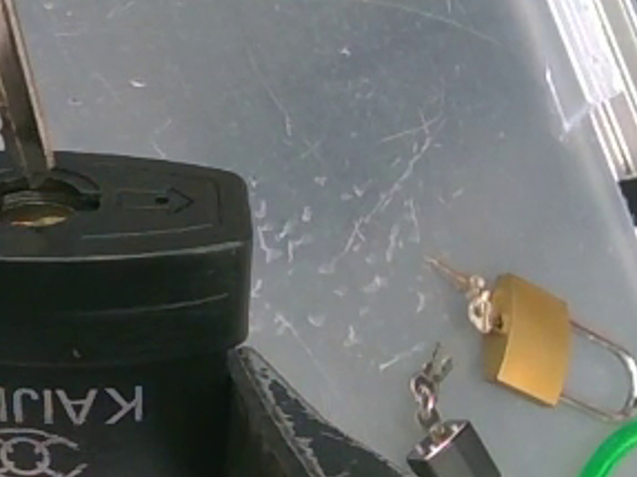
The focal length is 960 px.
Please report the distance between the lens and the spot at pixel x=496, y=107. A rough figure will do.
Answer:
0.56 meters
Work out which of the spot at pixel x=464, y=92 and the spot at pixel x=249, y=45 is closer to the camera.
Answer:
The spot at pixel x=249, y=45
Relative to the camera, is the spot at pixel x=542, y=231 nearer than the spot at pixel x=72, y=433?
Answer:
Nope
